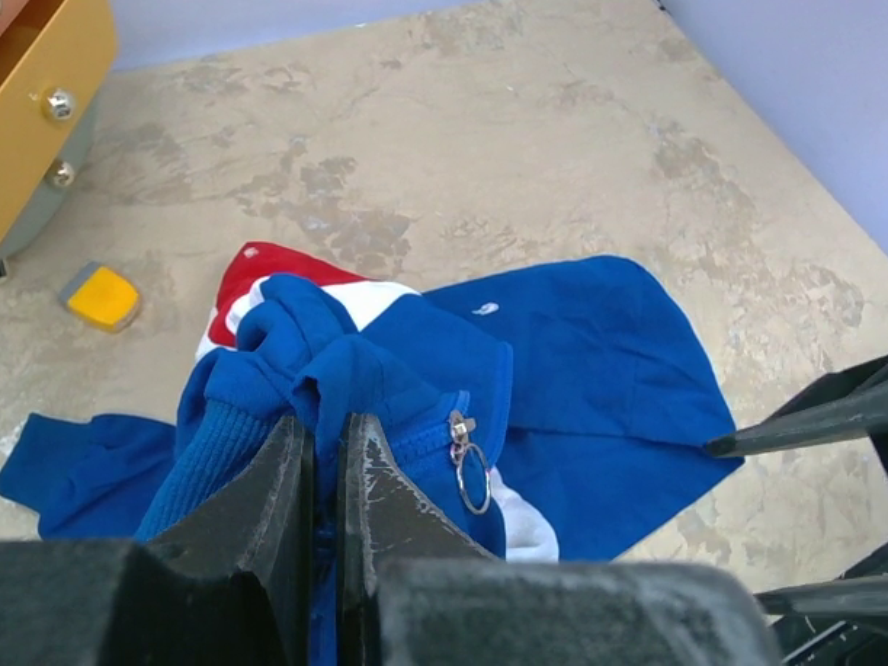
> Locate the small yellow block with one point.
(102, 295)
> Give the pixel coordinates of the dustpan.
No dustpan in view, so I can't say.
